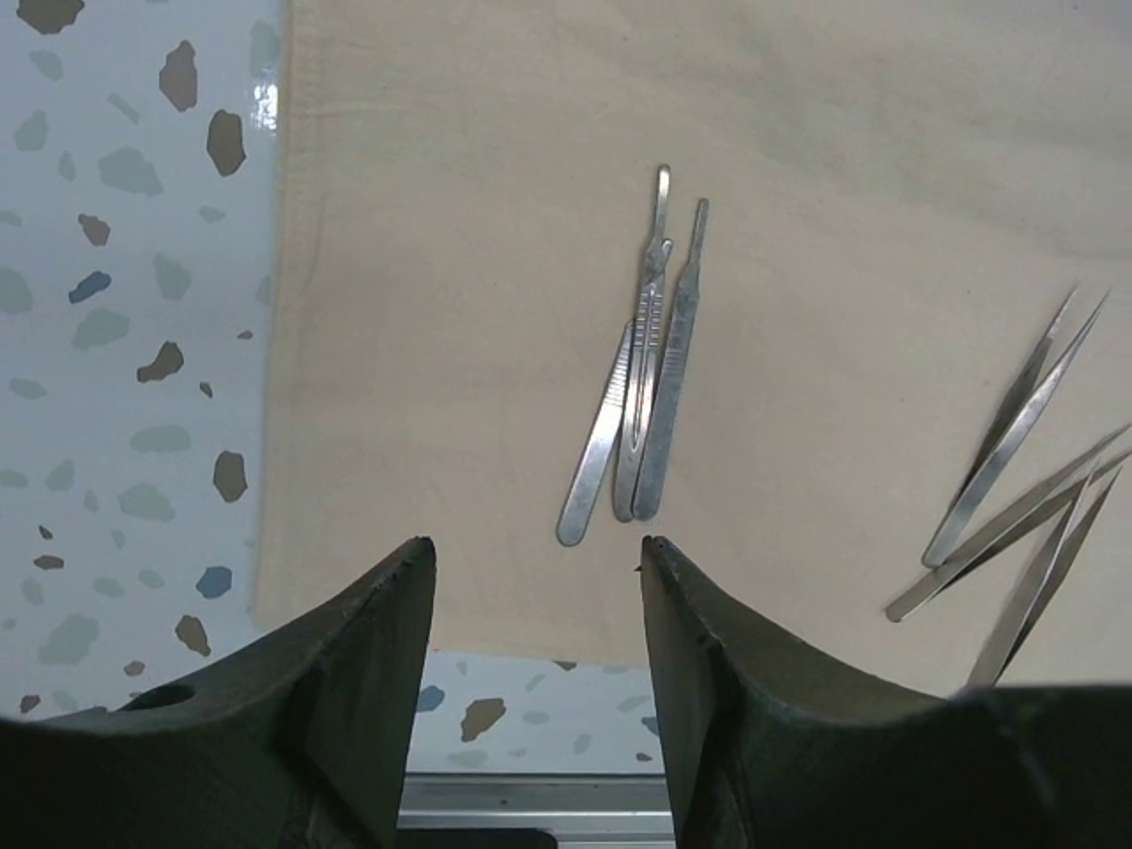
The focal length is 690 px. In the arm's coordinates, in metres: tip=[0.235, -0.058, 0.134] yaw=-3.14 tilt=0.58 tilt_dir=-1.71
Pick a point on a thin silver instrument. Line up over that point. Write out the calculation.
Thin silver instrument: at (650, 485)
Where the gripper would land: (521, 411)
Error right in the picture ~ 0.052 m
Error up in the picture ~ -0.031 m
Picture right, in the arm's axes = (cos(yaw), sin(yaw)) = (cos(-3.14), sin(-3.14)) = (-1.000, -0.002)
Picture up, in the arm's axes = (-sin(yaw), cos(yaw)) = (0.002, -1.000)
Move = error right * picture right + error up * picture up = 0.052 * (-1.000, -0.002) + (-0.031) * (0.002, -1.000) = (-0.052, 0.031) m
Goal = tip + move = (0.235, -0.058) + (-0.052, 0.031) = (0.183, -0.027) m
Distance to move = sqrt((-0.052)**2 + 0.031**2) = 0.061 m
Lined up already (within 0.02 m)? 0.061 >= 0.02, so no
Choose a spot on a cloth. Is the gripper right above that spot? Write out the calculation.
Cloth: at (913, 167)
Where the gripper would land: (521, 411)
Error right in the picture ~ 0.146 m
Error up in the picture ~ 0.092 m
Picture right, in the arm's axes = (cos(yaw), sin(yaw)) = (cos(-3.14), sin(-3.14)) = (-1.000, -0.002)
Picture up, in the arm's axes = (-sin(yaw), cos(yaw)) = (0.002, -1.000)
Move = error right * picture right + error up * picture up = 0.146 * (-1.000, -0.002) + 0.092 * (0.002, -1.000) = (-0.146, -0.092) m
Goal = tip + move = (0.235, -0.058) + (-0.146, -0.092) = (0.089, -0.150) m
Distance to move = sqrt((-0.146)**2 + (-0.092)**2) = 0.173 m
Lined up (within 0.02 m)? 0.173 >= 0.02, so no
